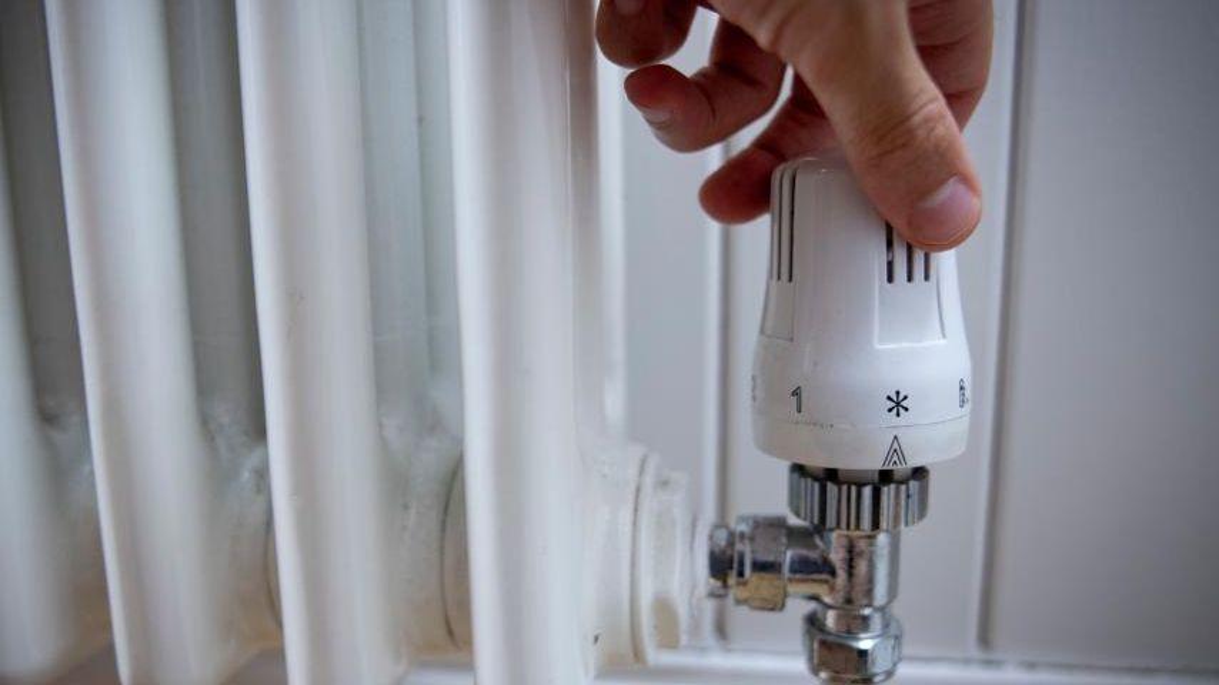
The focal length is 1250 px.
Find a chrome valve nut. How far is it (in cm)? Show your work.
Pixel: (750, 562)
Edges: (745, 517), (755, 608)
Size in pixels = √((755 − 745)² + (608 − 517)²) = 92 px
Real size ≈ 2.5 cm
Distance = focal length × real size ÷ size in pixels = 1250 × 2.5 ÷ 92 = 34.0 cm
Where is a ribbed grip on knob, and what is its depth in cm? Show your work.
Pixel: (857, 501)
Edges: (788, 497), (925, 504)
Size in pixels = √((925 − 788)² + (504 − 497)²) = 137 px
Real size ≈ 3.4 cm
Distance = focal length × real size ÷ size in pixels = 1250 × 3.4 ÷ 137 = 31.0 cm
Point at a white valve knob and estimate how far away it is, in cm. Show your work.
Pixel: (855, 333)
Edges: (812, 159), (887, 467)
Size in pixels = √((887 − 812)² + (467 − 159)²) = 317 px
Real size ≈ 7.3 cm
Distance = focal length × real size ÷ size in pixels = 1250 × 7.3 ÷ 317 = 28.8 cm
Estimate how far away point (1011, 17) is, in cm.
39.1
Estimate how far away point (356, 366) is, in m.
0.320
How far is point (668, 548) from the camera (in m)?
0.338
